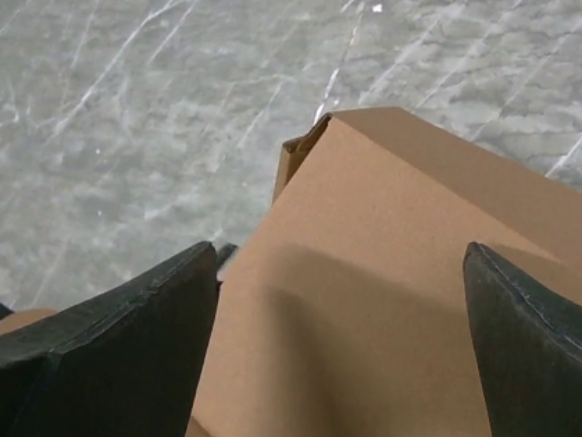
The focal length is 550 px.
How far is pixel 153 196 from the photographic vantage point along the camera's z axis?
1.158ft

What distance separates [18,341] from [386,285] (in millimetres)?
95

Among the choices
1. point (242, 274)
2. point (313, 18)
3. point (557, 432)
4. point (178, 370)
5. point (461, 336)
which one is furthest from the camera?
point (313, 18)

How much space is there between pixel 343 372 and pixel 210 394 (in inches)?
1.66

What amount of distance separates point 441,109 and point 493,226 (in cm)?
14.7

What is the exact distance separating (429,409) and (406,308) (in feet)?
0.090

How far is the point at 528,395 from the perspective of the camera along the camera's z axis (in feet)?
0.300

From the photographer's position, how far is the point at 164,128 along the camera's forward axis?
1.189 ft

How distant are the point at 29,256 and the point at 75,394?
33.9cm

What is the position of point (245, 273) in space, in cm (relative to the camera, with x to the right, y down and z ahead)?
(-1.3, 1.7, 17.0)

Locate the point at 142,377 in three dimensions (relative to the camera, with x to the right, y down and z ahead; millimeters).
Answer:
(-27, 29, 104)

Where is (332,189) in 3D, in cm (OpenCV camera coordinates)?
(1.3, -0.9, 16.3)

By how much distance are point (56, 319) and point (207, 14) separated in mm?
312

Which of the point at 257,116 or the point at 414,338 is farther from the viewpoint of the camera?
the point at 257,116

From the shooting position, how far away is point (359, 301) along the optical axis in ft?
0.513

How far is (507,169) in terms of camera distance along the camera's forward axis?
19.4 centimetres

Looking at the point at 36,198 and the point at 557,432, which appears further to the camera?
the point at 36,198

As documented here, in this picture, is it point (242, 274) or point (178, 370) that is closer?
point (178, 370)

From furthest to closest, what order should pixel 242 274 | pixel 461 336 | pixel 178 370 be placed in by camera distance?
pixel 242 274
pixel 461 336
pixel 178 370

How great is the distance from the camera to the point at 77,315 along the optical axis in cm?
10.0

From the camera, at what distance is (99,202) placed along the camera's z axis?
37.2 cm

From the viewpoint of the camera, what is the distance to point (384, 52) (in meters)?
0.301

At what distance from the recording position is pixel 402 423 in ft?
0.484
